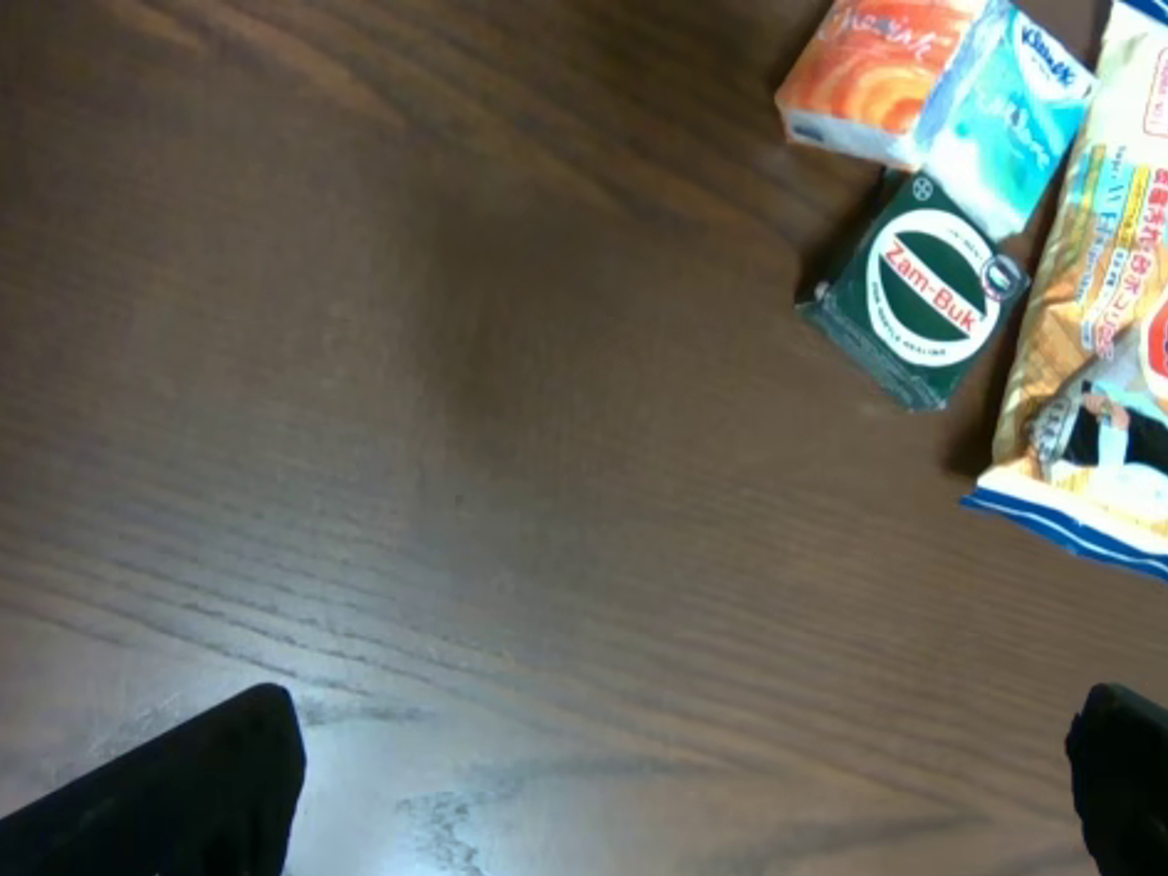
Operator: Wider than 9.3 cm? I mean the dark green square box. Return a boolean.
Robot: false
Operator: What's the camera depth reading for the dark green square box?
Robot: 28.5 cm
